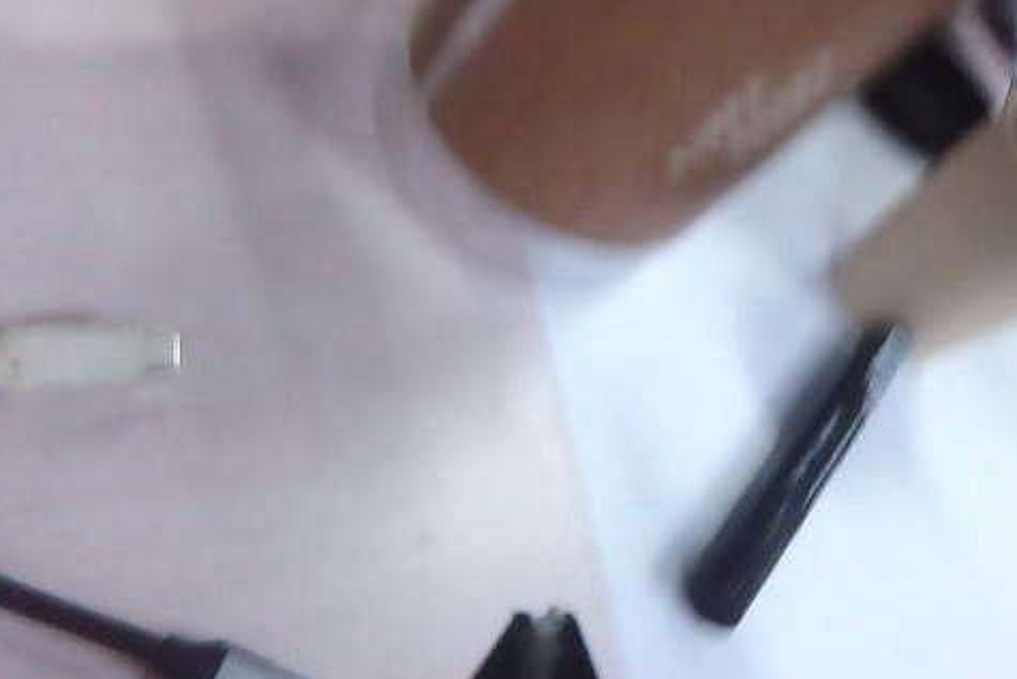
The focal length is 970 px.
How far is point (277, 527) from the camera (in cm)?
19.7
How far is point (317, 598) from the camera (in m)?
0.19
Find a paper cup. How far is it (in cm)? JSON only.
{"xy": [990, 238], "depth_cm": 30.9}
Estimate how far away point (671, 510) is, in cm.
25.9
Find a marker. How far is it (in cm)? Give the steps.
Position in the image: (786, 474)
Edges: (772, 452), (823, 485)
Size in the image = √((823 - 772)² + (485 - 452)²) = 61 px
True size ≈ 1.8 cm
Depth = focal length × true size / size in the image = 970 × 1.8 / 61 = 28.6 cm
